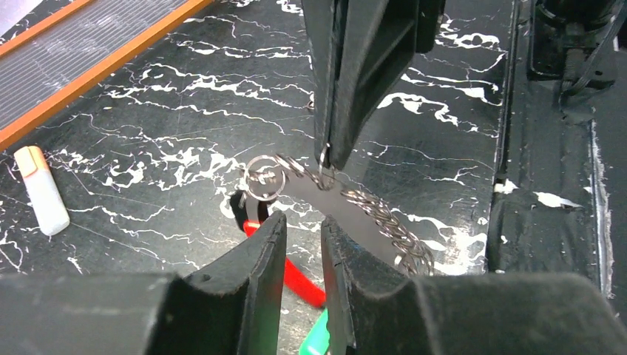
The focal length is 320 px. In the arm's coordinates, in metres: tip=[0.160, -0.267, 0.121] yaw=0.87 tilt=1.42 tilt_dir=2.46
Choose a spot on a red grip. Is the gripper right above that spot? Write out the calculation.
Red grip: pixel (299, 284)
Spot straight below the gripper: (322, 278)
Gap right in the picture ≈ -0.014 m
Gap up in the picture ≈ -0.010 m
Picture right, in the arm's axes = (cos(yaw), sin(yaw)) = (cos(0.87), sin(0.87)) = (0.645, 0.764)
Picture up, in the arm's axes = (-sin(yaw), cos(yaw)) = (-0.764, 0.645)
Move = gap right * picture right + gap up * picture up = -0.014 * (0.645, 0.764) + (-0.010) * (-0.764, 0.645) = (-0.001, -0.017) m
Goal = tip + move = (0.160, -0.267) + (-0.001, -0.017) = (0.159, -0.284) m
Distance to move = sqrt((-0.001)^2 + (-0.017)^2) = 0.017 m
Lined up (within 0.02 m)? 0.017 < 0.02, so yes
